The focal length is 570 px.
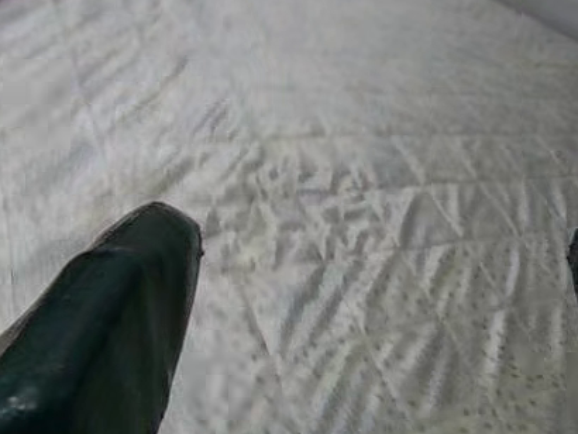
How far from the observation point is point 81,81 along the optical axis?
69.8 centimetres

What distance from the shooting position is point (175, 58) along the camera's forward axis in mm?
777

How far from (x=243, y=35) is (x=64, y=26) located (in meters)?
0.24

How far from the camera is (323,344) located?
21.31 inches

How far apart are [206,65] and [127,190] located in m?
0.26

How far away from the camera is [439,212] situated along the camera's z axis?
0.71 m

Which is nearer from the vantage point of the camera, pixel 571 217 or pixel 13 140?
pixel 13 140

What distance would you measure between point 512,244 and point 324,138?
0.903ft

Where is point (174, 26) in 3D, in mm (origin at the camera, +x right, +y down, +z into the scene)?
(-162, -271, 828)

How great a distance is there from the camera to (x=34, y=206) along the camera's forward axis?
56.3 centimetres

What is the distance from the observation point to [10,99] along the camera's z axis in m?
0.65

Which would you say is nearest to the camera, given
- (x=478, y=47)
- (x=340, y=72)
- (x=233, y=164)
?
(x=233, y=164)

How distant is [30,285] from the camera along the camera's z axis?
1.666ft

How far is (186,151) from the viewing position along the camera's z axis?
26.21 inches

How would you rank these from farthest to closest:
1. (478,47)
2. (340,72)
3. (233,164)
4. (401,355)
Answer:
(478,47) > (340,72) > (233,164) > (401,355)

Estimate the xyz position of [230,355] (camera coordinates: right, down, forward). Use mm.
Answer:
(-51, 121, 510)

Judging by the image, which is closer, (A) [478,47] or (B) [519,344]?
(B) [519,344]

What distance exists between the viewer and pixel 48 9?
78.0cm

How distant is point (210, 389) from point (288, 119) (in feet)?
1.27

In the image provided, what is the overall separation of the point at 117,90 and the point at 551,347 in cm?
58.2

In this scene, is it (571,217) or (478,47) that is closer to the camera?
(571,217)

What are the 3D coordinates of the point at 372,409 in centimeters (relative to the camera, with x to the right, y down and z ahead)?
(7.5, 17.2, 50.9)

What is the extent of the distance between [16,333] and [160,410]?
0.03 m
